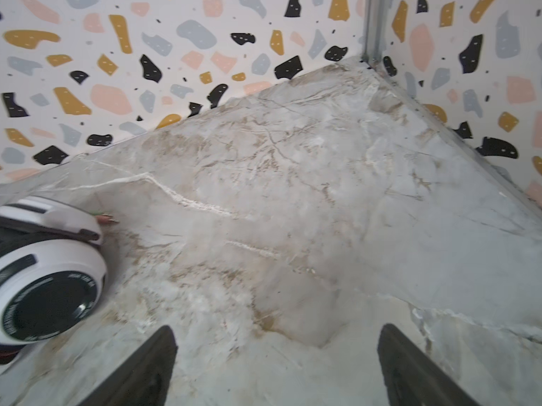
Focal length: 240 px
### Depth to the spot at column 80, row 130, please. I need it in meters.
Looks like 0.464 m.

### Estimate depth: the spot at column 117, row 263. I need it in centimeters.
Roughly 30.2 cm.

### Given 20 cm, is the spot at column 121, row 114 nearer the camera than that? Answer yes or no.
no

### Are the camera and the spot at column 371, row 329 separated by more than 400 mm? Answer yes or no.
no

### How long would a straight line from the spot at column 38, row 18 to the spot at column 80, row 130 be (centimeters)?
Around 17.1 cm, point to point.

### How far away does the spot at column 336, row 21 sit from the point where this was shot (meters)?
I'd estimate 0.429 m.

